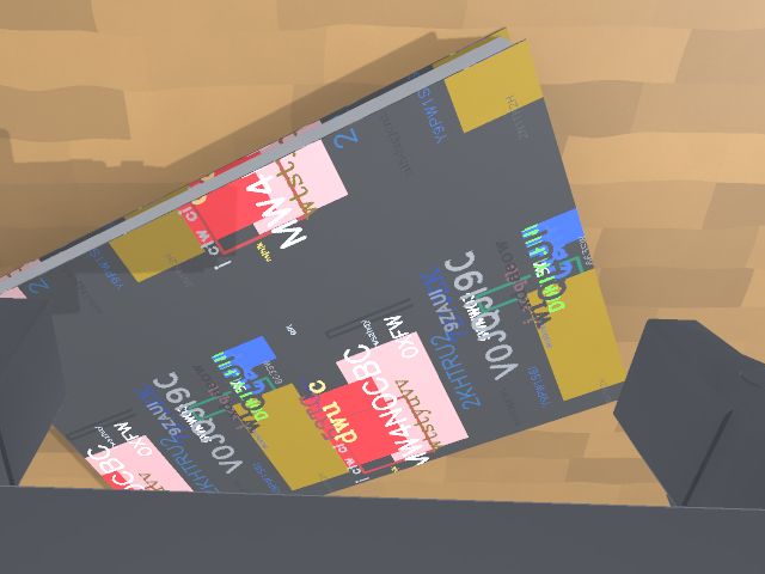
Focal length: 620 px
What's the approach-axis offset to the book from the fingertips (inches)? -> Approx. 3.2 inches.
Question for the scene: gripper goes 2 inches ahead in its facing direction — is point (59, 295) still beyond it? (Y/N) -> Y
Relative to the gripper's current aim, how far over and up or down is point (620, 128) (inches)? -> Correction is 3.6 inches right and 0.7 inches up.
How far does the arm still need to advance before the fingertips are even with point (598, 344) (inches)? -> Approximately 3.2 inches.
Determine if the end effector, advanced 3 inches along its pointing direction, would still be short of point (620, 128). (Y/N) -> Y
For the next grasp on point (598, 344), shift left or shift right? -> Easy: right.
